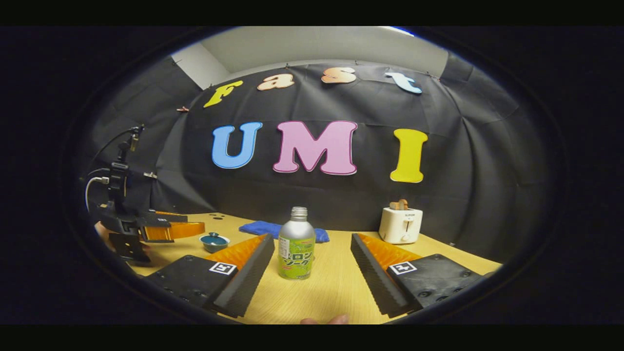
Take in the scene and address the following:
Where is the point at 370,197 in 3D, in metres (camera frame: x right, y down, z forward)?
(0.258, 0.090, 0.655)

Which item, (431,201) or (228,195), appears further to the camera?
(228,195)

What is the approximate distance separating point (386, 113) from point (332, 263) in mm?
746

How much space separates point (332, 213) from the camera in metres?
0.68

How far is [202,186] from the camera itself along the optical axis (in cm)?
69.3

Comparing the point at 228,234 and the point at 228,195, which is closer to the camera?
the point at 228,234

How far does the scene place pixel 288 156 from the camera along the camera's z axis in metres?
0.68

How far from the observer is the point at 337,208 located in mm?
676

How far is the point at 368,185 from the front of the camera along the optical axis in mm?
653

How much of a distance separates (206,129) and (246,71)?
642mm

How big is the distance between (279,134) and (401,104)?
65.7 centimetres

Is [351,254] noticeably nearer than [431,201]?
Yes

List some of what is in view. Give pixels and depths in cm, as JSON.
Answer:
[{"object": "bottle", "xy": [296, 243], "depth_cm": 25.2}, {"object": "white toaster", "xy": [400, 224], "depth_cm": 47.0}, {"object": "teacup", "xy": [214, 242], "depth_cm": 31.1}]

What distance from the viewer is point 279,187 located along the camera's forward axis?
697 millimetres

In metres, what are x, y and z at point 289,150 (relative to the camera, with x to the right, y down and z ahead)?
(-0.107, -0.148, 0.680)

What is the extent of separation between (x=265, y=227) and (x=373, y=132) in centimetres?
67.0

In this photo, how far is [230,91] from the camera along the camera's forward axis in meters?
0.70

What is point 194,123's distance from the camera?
719 millimetres
